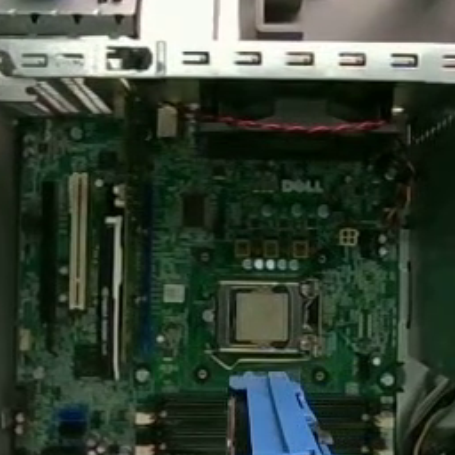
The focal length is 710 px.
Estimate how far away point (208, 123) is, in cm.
31.1
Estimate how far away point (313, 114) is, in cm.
30.7
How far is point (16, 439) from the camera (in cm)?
44.6
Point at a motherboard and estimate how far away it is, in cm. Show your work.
Pixel: (187, 265)
Opposite edges: (20, 303), (402, 308)
Apparent span = √((402 - 20)² + (308 - 303)²) = 382 px
Actual span ≈ 24.5 cm
Distance from the camera = focal length × actual span / apparent span = 710 × 24.5 / 382 = 45.5 cm
